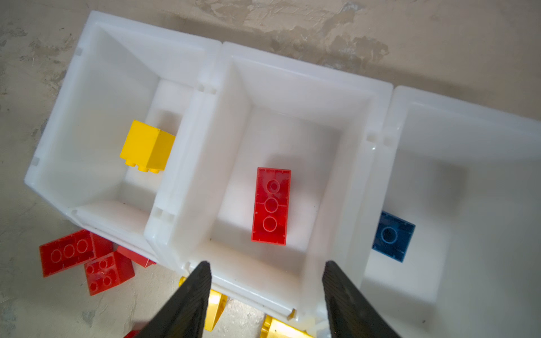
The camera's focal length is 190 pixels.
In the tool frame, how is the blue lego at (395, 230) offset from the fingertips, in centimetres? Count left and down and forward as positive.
(-10.9, 3.0, 6.1)

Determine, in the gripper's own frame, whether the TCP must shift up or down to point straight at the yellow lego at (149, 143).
up

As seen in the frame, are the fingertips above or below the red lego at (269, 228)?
Below

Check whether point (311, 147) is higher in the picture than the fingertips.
Yes

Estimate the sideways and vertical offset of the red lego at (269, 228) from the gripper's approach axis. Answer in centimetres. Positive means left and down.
(-0.1, 3.6)

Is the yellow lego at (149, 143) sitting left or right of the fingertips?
left

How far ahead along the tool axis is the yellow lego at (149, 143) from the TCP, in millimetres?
116

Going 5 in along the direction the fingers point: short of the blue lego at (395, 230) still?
No

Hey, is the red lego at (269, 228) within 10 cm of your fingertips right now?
Yes

